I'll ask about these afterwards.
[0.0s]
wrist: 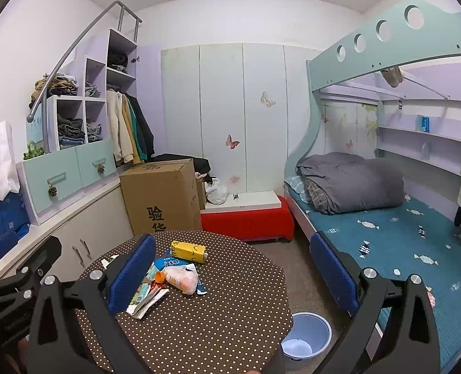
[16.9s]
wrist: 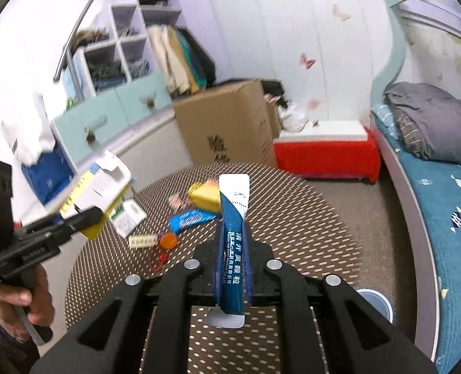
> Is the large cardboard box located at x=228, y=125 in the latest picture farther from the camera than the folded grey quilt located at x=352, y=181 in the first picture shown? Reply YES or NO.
NO
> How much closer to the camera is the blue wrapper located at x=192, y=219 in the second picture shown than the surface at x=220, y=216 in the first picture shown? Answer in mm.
1219 mm
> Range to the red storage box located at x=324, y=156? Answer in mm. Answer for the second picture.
1199 mm
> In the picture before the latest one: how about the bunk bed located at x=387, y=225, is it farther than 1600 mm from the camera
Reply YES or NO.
NO
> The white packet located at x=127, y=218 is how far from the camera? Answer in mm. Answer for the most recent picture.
373 mm
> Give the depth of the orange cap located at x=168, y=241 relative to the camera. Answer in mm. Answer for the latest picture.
313 mm
